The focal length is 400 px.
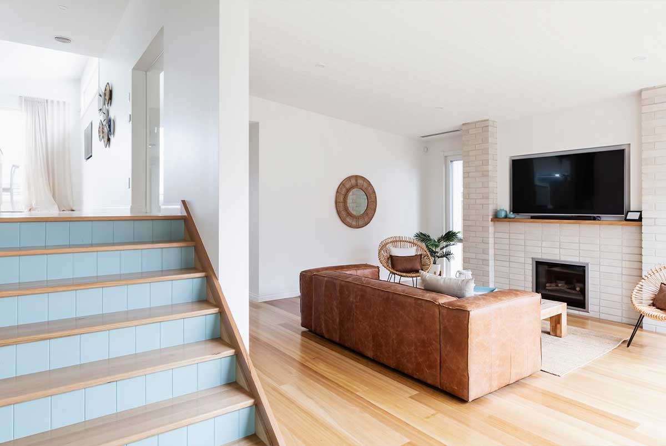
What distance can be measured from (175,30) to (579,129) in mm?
4624

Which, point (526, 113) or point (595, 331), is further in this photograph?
point (526, 113)

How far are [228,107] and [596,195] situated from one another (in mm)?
4448

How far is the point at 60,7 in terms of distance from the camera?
4066 mm

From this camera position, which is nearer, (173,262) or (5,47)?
(173,262)

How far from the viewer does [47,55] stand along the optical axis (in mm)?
6316

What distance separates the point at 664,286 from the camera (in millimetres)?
3701

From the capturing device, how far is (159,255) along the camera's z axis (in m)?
2.55

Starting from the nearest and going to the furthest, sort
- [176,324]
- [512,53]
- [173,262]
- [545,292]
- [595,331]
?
[176,324], [173,262], [512,53], [595,331], [545,292]

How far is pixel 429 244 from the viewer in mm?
6309

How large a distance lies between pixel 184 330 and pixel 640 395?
299 cm

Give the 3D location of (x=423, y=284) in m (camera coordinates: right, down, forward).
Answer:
(0.72, 0.49, 3.19)

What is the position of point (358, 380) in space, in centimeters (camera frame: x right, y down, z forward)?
(19, 115, 293)

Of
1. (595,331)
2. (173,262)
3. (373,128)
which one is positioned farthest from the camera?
(373,128)

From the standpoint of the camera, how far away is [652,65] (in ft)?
12.0

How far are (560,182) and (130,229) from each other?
16.2 feet

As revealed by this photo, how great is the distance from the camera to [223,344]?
7.23ft

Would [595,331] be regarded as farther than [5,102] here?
No

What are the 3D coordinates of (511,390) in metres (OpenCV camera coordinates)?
(1.25, 1.17, 2.81)

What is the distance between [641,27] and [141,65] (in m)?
4.33

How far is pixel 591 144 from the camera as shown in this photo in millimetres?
4809

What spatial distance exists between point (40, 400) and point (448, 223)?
621 centimetres

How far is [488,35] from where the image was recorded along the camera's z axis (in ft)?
10.6
